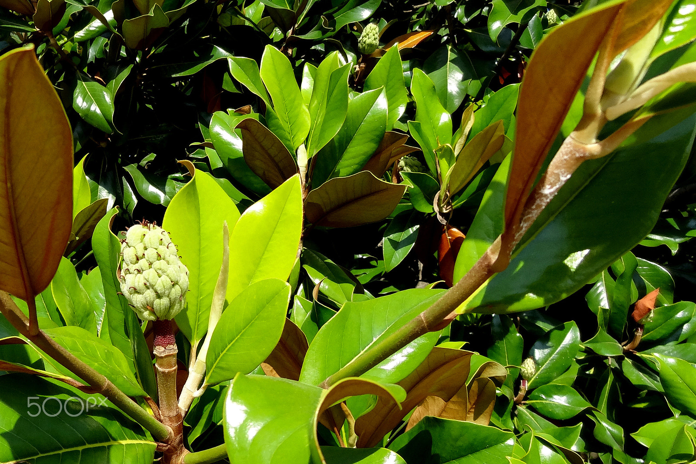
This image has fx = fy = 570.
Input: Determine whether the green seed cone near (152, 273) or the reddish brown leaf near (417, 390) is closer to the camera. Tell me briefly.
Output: The green seed cone sits closer.
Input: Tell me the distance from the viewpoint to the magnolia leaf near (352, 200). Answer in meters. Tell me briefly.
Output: The magnolia leaf near (352, 200) sits about 0.663 m away.
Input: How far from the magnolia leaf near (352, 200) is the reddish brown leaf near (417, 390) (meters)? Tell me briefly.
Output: The distance is about 0.256 m.
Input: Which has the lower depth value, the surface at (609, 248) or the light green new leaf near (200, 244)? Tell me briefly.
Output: The surface at (609, 248), I think.
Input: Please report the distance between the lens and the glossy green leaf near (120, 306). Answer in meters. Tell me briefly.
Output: 0.458 m from the camera.
